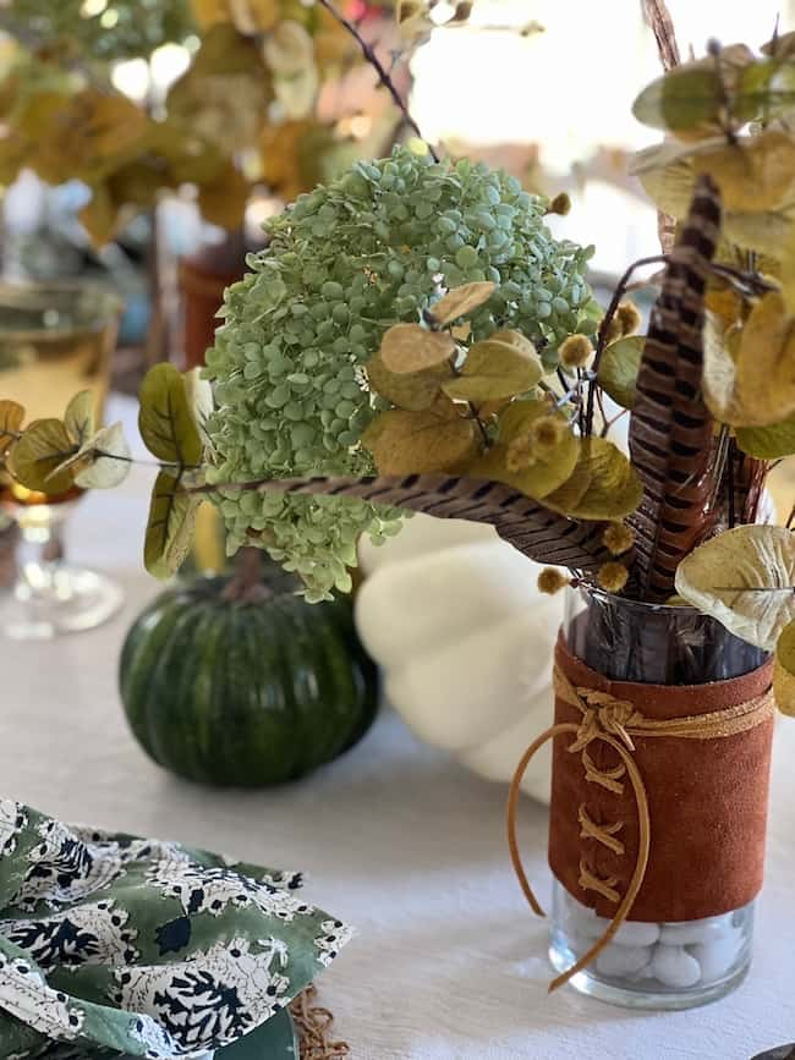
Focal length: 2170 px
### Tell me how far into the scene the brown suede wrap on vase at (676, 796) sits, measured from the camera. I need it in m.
I'd say 1.01 metres.

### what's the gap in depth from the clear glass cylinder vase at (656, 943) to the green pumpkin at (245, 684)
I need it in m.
By about 0.19 metres.

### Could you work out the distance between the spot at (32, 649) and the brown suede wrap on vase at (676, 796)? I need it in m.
Best guess: 0.59 metres.

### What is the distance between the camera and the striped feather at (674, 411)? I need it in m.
0.89 metres.

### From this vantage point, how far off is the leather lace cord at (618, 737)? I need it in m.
Somewhere near 1.00 metres.

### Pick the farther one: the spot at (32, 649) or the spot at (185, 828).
The spot at (32, 649) is the more distant one.

